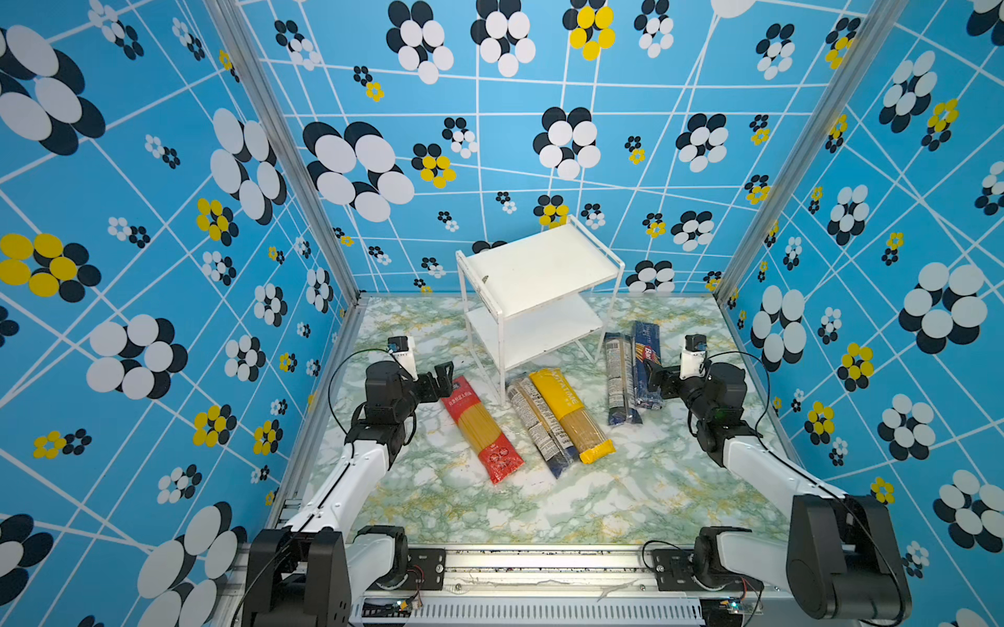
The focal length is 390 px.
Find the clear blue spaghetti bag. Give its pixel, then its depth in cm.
(529, 406), 94.2 cm
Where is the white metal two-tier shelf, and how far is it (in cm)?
(528, 296), 76.6 cm
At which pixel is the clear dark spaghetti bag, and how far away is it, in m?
(620, 407), 0.938 m
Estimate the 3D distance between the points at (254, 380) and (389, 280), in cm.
51.7
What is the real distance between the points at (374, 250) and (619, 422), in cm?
83.7
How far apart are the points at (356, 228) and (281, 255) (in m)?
0.23
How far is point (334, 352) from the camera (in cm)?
115.1
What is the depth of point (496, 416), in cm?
96.4
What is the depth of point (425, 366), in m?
1.06
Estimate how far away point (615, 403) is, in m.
0.95
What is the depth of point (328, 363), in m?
1.13
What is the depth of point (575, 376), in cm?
104.1
